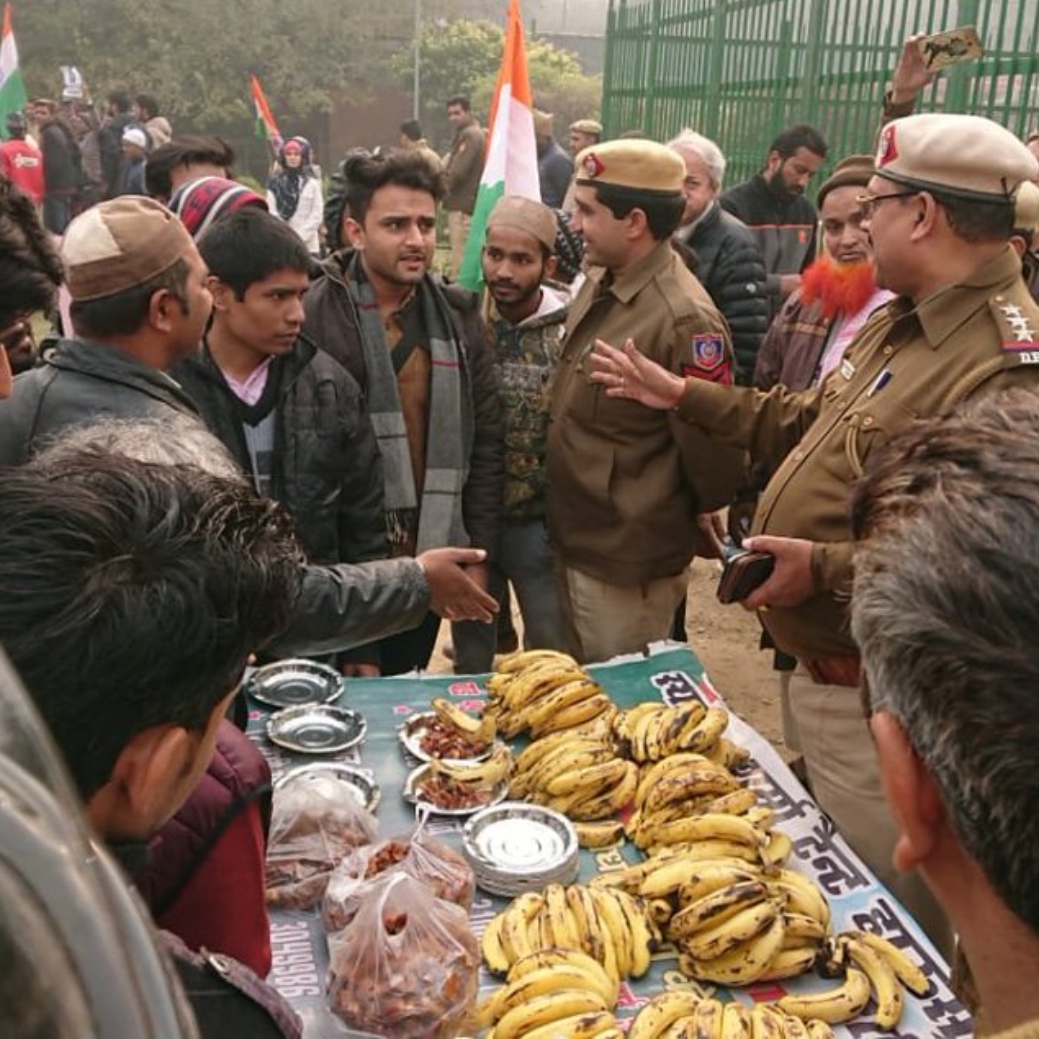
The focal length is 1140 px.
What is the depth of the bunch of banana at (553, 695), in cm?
335.4
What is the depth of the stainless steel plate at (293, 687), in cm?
346.3
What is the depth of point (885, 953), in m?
2.441
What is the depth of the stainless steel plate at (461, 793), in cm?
299.1
